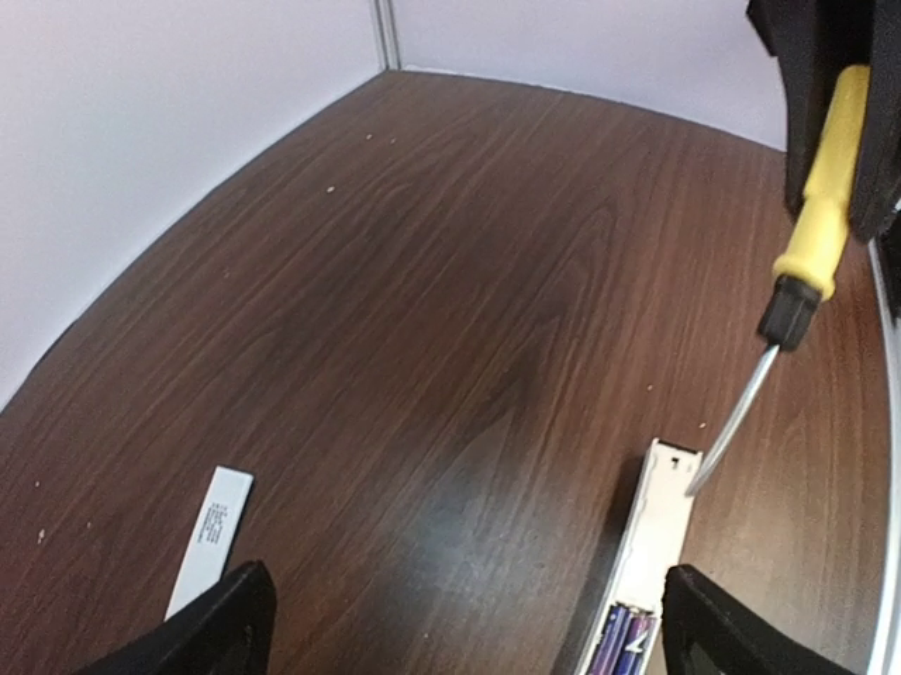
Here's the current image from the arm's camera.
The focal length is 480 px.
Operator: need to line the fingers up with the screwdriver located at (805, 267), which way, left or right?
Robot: right
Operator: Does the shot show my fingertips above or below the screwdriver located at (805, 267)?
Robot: below
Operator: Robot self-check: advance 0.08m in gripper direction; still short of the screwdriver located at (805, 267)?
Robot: no
